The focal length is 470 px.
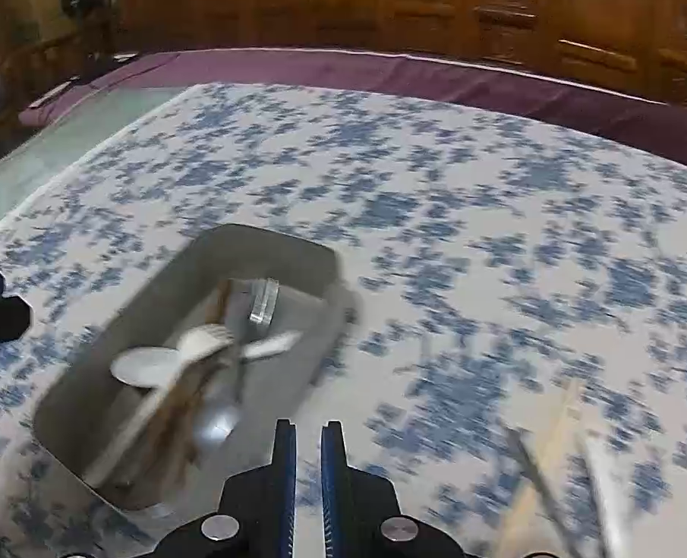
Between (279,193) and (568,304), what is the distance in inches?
11.56

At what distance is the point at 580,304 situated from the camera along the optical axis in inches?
12.96

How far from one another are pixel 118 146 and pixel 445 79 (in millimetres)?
722

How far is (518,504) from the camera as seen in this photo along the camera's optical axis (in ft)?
0.737

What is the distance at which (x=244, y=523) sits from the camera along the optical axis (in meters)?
0.076

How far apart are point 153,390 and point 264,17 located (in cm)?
139.5

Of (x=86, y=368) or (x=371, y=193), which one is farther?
(x=371, y=193)

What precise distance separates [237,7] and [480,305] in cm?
144.8

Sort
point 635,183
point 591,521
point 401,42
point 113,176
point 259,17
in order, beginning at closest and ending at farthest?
point 591,521 < point 635,183 < point 113,176 < point 401,42 < point 259,17

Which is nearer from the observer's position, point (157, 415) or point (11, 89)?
point (157, 415)

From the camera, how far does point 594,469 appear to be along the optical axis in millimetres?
232

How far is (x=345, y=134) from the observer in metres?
0.555

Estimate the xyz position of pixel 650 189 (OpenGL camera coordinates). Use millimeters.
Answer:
(351, 109, -444)

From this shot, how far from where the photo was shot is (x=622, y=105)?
34.68 inches

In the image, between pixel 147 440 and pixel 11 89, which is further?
pixel 11 89

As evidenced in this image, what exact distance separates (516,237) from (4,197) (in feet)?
2.320

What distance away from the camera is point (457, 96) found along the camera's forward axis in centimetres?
90.2

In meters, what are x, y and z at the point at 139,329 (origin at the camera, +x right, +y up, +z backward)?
(-0.141, -0.033, -0.302)

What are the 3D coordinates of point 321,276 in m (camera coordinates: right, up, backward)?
(-0.015, 0.002, -0.327)

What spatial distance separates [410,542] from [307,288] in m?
0.278

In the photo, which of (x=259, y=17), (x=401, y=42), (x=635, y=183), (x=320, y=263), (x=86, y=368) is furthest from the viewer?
(x=259, y=17)

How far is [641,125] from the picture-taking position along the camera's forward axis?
81.0 centimetres

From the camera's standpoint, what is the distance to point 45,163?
2.092 feet
